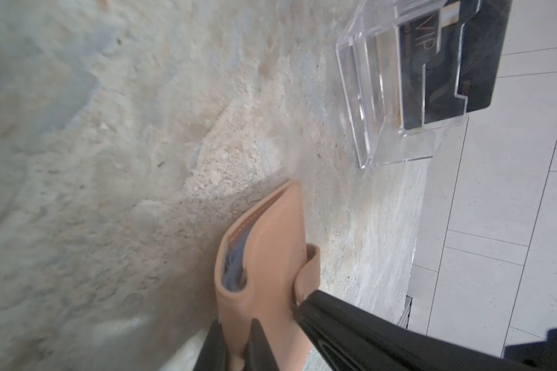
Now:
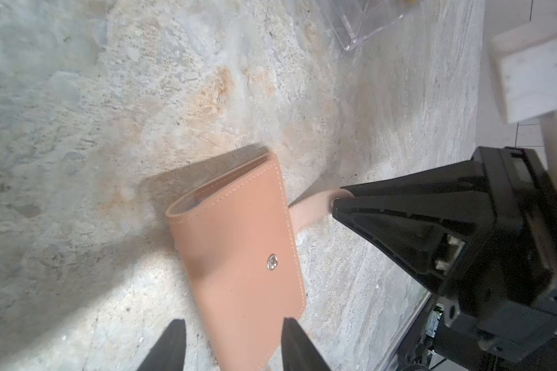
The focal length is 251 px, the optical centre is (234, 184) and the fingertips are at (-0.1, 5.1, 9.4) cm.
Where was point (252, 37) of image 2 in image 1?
[306, 158]
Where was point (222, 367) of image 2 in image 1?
out of view
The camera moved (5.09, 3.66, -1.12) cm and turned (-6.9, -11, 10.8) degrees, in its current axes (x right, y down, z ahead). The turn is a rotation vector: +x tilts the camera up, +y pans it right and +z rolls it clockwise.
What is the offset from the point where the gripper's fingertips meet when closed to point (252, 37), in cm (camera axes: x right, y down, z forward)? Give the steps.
Match in image 1: (306, 158)
Lens distortion: small
With the camera's turn undone = (306, 158) rotated by (6.9, 11, -10.8) degrees = (354, 104)
Shift in x = 354 − 252 = 102 px
Pixels from centre = 354 − 234 = 120 px
Depth = (focal length × move right − pixels from centre × move ahead) ÷ shift = (251 × 5.09 − 120 × (-1.12)) ÷ 102 = (1277.59 − (-134.4)) ÷ 102 = 1411.99 ÷ 102 = 13.8 cm
Right of the camera ≈ 1.0 cm
Down from the camera ≈ -7.6 cm
From the fingertips = (right, down, depth) − fingertips = (1.0, -7.6, 13.8) − (-0.1, 5.1, 9.4) = (1.1, -12.7, 4.4) cm
Between the fingers? no
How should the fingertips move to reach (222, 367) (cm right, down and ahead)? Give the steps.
Match in image 1: out of view, so can't triangulate
Depth by eye ≈ 13.9 cm
Right of the camera ≈ -0.6 cm
Down from the camera ≈ 9.4 cm
From the fingertips = (right, down, depth) − fingertips = (-0.6, 9.4, 13.9) − (-0.1, 5.1, 9.4) = (-0.5, 4.3, 4.5) cm
Between the fingers? no
